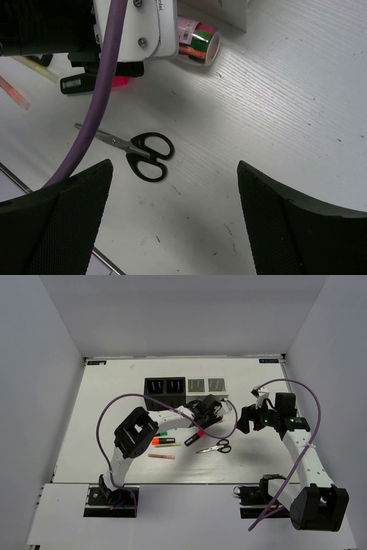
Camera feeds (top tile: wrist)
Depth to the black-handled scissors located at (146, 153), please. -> It's 29.4 cm away.
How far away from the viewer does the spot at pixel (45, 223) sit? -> The camera is 7.9 cm from the spot at pixel (45, 223).
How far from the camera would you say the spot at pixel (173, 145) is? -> 28.9 cm, roughly.
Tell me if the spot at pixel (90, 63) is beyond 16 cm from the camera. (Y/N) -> Y.
